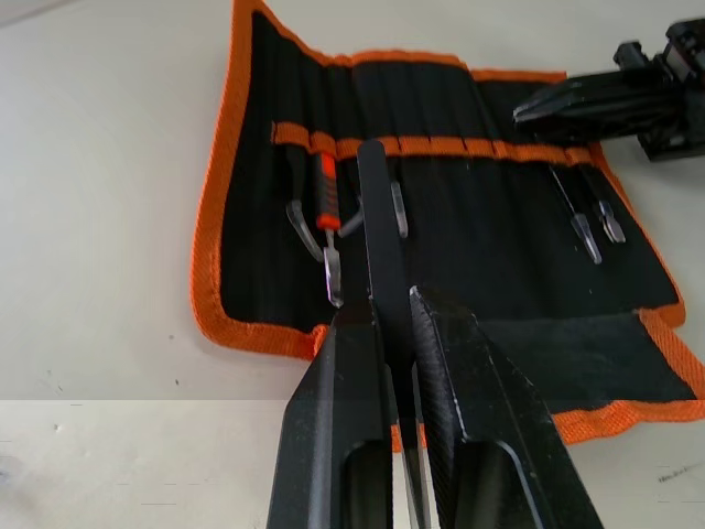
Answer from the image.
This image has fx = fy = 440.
Need depth of point (121, 360) from the camera. [centimeters]
~13.4 cm.
Point (616, 250) or point (328, 417), farther from camera?
Point (616, 250).
I'm wondering how far point (616, 250) is from point (140, 450). [centimeters]
~21.0 cm.
Is the camera more than 30 cm away from point (346, 81)? Reply YES or NO.
NO.
